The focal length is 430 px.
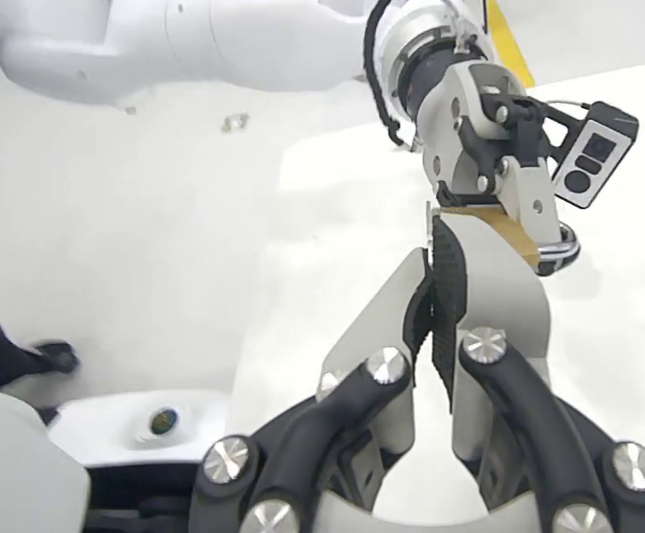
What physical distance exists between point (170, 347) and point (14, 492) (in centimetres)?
114.8

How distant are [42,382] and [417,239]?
164.6 cm

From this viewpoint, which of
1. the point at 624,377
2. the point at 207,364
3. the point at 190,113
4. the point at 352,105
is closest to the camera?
the point at 624,377

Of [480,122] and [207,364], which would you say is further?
[207,364]

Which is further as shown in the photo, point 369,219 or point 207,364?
point 207,364

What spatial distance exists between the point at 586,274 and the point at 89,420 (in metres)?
0.923

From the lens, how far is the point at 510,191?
0.588 feet

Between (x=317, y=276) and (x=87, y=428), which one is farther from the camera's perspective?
(x=87, y=428)

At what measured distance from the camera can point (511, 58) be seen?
5.864 feet

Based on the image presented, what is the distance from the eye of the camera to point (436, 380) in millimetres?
354

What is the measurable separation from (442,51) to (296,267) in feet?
1.013

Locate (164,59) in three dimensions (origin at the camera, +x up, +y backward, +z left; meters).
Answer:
(0.185, -0.394, 0.140)

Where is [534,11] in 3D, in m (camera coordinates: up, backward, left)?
(1.366, -1.978, -1.112)

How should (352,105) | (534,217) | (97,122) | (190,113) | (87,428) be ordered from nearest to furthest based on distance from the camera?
(534,217), (87,428), (352,105), (190,113), (97,122)

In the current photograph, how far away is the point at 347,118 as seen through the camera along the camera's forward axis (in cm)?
197.4

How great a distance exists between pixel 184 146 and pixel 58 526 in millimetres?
2144

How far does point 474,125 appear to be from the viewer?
0.630 ft

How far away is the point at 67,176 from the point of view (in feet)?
8.478

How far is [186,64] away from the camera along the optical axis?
0.394 metres

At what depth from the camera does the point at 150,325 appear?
1.632m

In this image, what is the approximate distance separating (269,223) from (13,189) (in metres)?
2.782

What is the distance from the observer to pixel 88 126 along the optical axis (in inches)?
116.67

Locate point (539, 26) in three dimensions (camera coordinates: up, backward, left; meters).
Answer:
(1.222, -1.884, -1.081)
